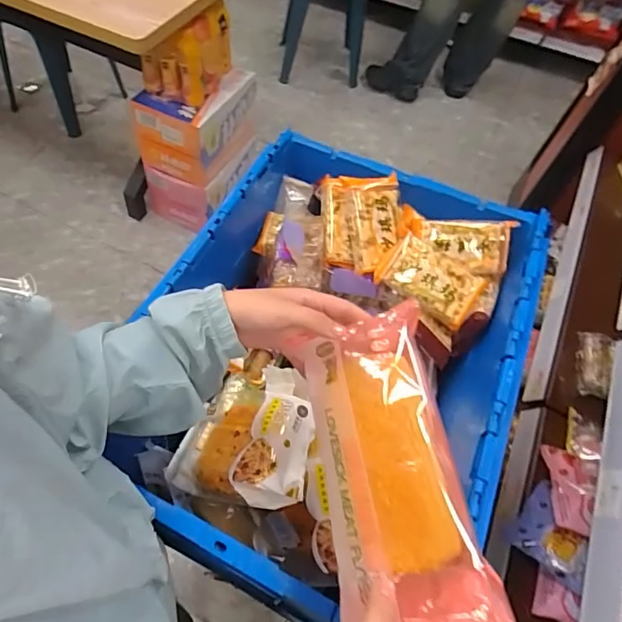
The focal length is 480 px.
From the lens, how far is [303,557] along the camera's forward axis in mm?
556

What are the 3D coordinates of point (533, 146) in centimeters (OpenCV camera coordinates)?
(105.5, -80.1, 249.3)

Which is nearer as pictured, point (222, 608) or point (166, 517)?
point (166, 517)

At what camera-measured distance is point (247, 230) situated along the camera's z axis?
775mm

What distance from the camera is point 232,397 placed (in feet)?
2.130

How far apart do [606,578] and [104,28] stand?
1.356 metres

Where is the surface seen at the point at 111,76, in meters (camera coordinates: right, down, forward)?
(-0.966, -1.127, 2.186)

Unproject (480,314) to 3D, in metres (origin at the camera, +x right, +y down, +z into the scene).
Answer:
(0.213, 0.005, 0.653)

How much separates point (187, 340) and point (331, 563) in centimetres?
30.8

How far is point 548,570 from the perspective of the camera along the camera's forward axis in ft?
2.657

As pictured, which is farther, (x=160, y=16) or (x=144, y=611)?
(x=160, y=16)

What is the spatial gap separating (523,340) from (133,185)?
1535 millimetres

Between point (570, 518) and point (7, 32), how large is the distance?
277.4cm

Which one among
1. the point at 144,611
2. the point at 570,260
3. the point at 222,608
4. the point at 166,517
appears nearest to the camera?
the point at 144,611

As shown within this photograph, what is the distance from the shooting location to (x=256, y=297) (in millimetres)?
399

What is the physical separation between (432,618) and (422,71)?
256.5 centimetres

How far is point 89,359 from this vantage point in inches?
14.46

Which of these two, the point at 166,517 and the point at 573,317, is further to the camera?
the point at 573,317

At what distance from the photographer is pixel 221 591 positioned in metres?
1.078

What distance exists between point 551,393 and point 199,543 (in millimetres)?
852

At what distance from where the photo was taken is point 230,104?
1480mm

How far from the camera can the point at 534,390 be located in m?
1.065

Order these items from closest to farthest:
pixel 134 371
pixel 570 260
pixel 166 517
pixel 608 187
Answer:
pixel 134 371 < pixel 166 517 < pixel 570 260 < pixel 608 187
